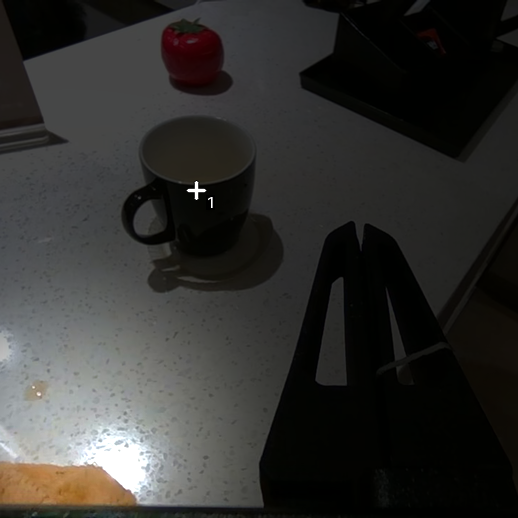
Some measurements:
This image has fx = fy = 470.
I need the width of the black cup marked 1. 8.5 cm
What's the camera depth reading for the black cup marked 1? 34.8 cm
